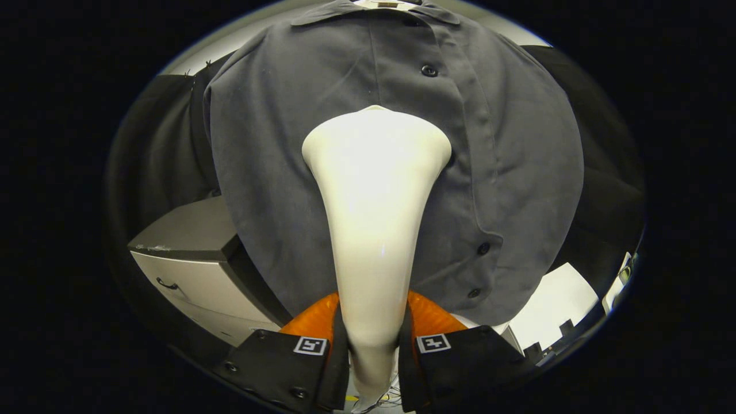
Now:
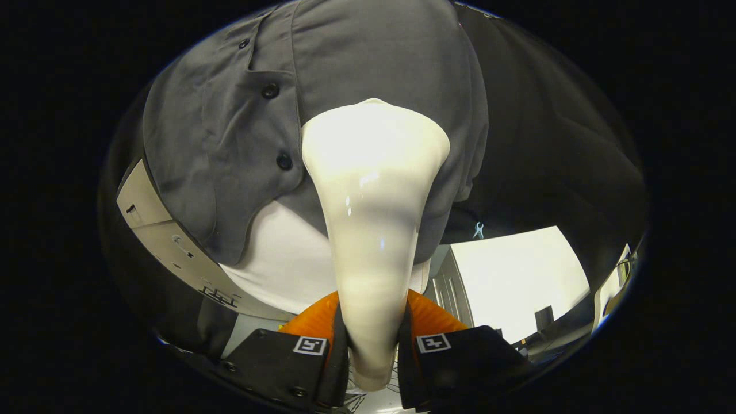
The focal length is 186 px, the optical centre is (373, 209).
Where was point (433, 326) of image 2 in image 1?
on the gripper
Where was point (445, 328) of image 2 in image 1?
on the gripper
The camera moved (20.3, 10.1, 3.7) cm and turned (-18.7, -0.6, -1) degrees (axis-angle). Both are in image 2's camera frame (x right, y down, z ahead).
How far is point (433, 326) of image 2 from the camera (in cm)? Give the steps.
Match in image 1: it moves with the camera, so can't triangulate
Estimated depth ≈ 7.5 cm
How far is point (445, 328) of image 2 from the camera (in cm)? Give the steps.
Match in image 1: it moves with the camera, so can't triangulate
Estimated depth ≈ 7.2 cm
